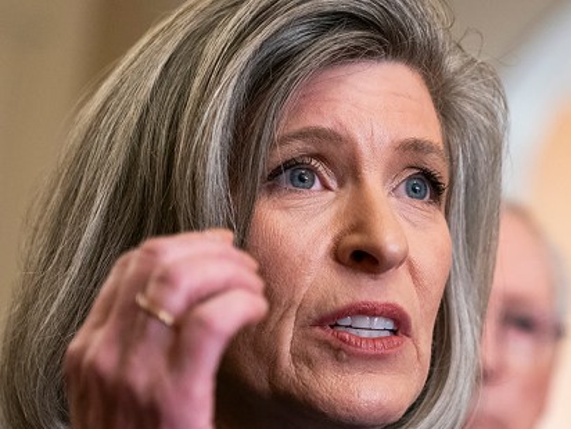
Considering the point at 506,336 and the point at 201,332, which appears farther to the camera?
the point at 506,336

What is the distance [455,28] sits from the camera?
7.14 ft

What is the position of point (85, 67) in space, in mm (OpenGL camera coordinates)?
(-831, 610, -7166)

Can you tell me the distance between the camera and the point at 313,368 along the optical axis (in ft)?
5.50

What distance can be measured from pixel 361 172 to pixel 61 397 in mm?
382

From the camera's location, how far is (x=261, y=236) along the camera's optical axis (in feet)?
5.66

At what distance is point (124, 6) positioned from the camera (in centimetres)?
717

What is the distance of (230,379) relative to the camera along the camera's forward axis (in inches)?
68.5

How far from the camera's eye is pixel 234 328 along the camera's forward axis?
1.35 metres

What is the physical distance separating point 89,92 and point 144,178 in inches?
13.7

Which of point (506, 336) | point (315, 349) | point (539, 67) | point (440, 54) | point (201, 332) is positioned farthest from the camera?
point (539, 67)

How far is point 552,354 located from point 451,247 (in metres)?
1.35

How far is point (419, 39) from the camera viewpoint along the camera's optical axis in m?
1.93

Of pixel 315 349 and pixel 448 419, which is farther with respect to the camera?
pixel 448 419

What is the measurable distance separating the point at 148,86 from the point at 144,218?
14 centimetres

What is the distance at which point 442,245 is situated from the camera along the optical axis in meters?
1.82

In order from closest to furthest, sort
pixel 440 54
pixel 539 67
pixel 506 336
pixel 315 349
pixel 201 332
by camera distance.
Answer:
pixel 201 332 < pixel 315 349 < pixel 440 54 < pixel 506 336 < pixel 539 67

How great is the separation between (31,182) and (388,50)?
519 centimetres

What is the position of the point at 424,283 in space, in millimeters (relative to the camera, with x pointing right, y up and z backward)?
(142, -71, -1771)

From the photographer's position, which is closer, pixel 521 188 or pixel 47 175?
pixel 47 175

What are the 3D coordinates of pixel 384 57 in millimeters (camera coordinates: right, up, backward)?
(107, 169, -1875)

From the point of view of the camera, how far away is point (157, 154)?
1778 millimetres

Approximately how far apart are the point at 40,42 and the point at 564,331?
4.27 m
